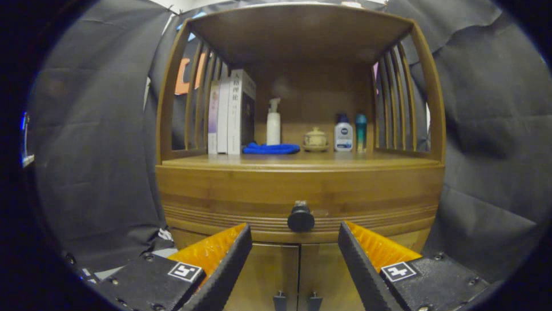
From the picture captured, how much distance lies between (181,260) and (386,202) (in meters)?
0.29

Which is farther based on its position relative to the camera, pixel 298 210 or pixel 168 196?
pixel 168 196

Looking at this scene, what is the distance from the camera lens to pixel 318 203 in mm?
260

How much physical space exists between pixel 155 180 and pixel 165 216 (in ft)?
2.94

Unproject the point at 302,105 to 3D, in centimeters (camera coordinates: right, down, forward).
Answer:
(9.0, -19.8, 60.8)

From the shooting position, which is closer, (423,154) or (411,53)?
(423,154)

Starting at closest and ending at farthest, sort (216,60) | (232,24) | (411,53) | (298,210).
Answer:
1. (298,210)
2. (232,24)
3. (216,60)
4. (411,53)

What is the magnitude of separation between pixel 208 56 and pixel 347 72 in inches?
19.28

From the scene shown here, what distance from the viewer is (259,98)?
623mm

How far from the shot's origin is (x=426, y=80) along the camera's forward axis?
24.4 cm

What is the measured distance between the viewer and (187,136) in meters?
0.40

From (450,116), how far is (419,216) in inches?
27.91

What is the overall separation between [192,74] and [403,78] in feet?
1.79

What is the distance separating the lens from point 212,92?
0.47m

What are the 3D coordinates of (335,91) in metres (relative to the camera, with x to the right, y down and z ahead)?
(0.207, -0.262, 0.590)

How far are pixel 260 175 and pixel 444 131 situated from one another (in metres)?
0.34

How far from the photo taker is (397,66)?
35.2 cm

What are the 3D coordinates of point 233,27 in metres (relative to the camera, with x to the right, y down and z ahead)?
(-0.120, -0.363, 0.341)

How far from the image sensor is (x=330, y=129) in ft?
1.97

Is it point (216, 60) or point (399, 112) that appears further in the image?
point (216, 60)

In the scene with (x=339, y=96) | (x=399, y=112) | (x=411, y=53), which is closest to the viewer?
(x=399, y=112)

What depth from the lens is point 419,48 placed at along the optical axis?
0.23 m

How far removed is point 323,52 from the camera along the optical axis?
1.622 ft
